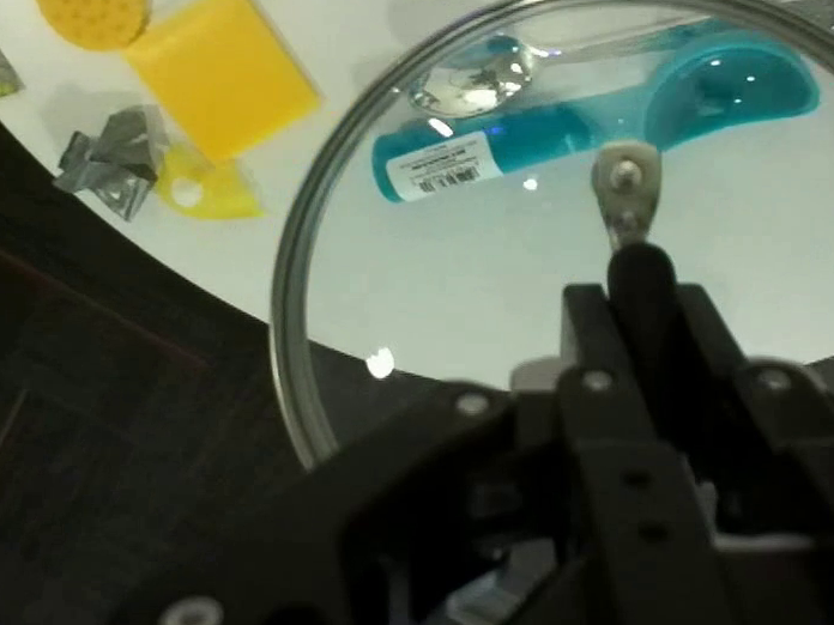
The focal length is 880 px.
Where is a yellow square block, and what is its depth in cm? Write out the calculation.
Position in the image: (211, 61)
Opposite edges: (177, 12), (265, 138)
Span in pixels = √((265 - 177)² + (138 - 12)²) = 154 px
True span ≈ 6.5 cm
Distance from the camera = focal length · true span / span in pixels = 880 · 6.5 / 154 = 37.1 cm
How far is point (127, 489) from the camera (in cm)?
158.1
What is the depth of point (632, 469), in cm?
9.9
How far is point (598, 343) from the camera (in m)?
0.142
